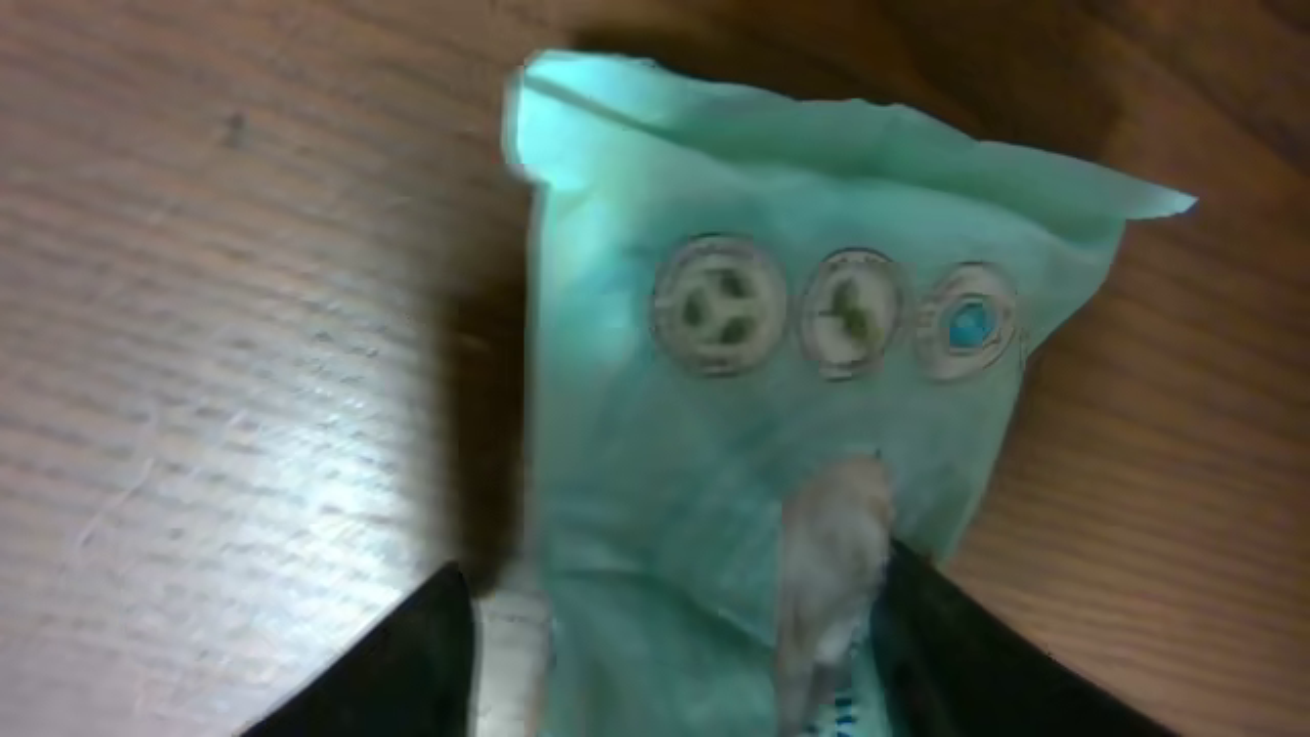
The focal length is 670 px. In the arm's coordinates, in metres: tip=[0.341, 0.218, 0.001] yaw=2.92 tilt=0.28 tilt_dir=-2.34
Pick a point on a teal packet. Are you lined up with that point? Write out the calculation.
Teal packet: pixel (821, 389)
Going straight down, the gripper lands at: (647, 609)
Gap right in the image ≈ 0.022 m
Gap up in the image ≈ 0.033 m
Image right, in the arm's axes = (cos(yaw), sin(yaw)) = (cos(2.92), sin(2.92)) = (-0.976, 0.220)
Image up, in the arm's axes = (-sin(yaw), cos(yaw)) = (-0.220, -0.976)
Move = gap right × image right + gap up × image up = 0.022 × (-0.976, 0.220) + 0.033 × (-0.220, -0.976) = (-0.029, -0.027) m
Target = tip + move = (0.341, 0.218) + (-0.029, -0.027) = (0.312, 0.191) m
Distance to move = √((-0.029)² + (-0.027)²) = 0.040 m
Lined up (within 0.02 m)? 0.040 ≥ 0.02, so no
